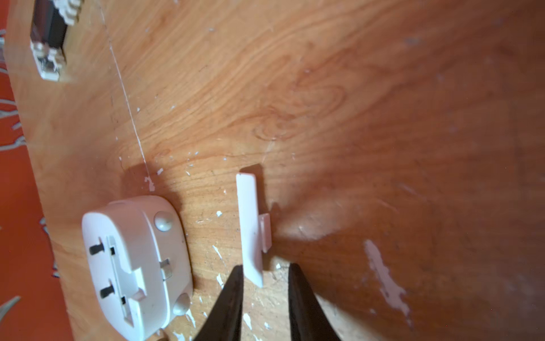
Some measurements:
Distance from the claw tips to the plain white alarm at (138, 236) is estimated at 4in.
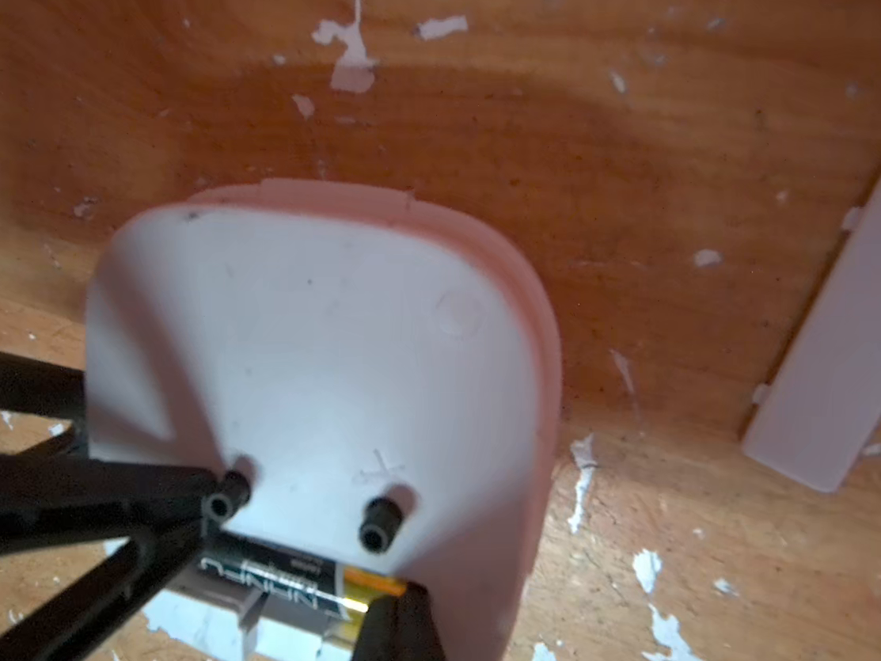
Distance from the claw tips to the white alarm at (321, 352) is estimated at 2in.
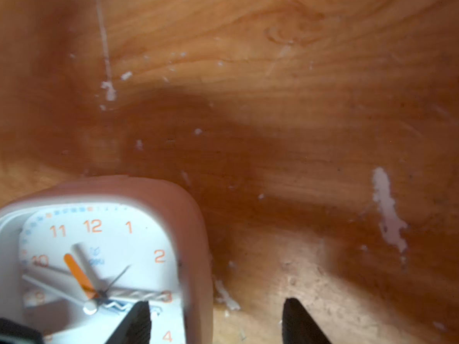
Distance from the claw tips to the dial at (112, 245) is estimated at 2in.
